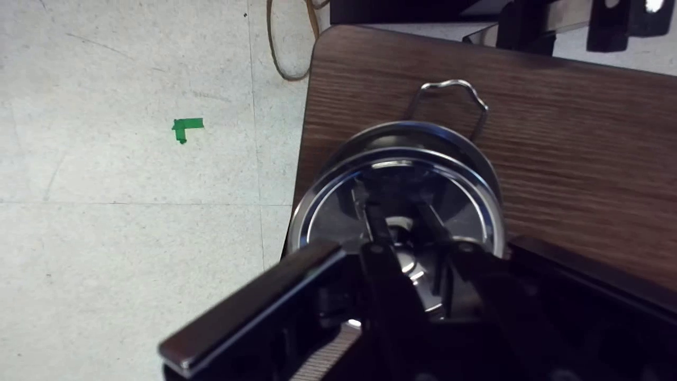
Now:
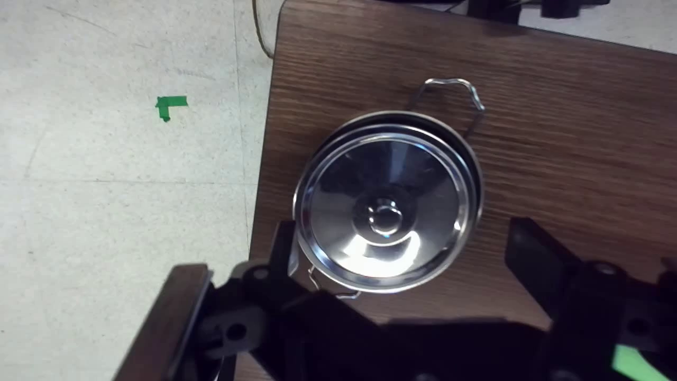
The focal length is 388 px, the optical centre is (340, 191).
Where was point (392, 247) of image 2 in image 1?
hidden
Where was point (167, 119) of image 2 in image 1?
[183, 141]
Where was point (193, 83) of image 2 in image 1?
[209, 105]
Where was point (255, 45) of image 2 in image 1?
[270, 67]
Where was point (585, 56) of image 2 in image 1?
[632, 87]
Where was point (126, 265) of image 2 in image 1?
[142, 287]
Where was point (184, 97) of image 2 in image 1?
[200, 119]
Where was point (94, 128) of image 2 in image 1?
[112, 151]
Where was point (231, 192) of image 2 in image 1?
[246, 213]
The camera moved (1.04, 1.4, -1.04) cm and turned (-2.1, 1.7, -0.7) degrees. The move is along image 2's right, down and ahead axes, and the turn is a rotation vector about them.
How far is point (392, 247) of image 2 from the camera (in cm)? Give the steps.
In image 1: hidden, so can't triangulate
Depth ≈ 18.1 cm
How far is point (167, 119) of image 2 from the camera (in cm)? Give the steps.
In image 1: (183, 141)
Lens distortion: small
Without the rotation = (183, 141) rotated by (2.1, -1.7, 0.7) degrees = (169, 124)
Parallax in y = 124 − 119 = 5 px, too small to triangulate
Depth ≈ 91.9 cm
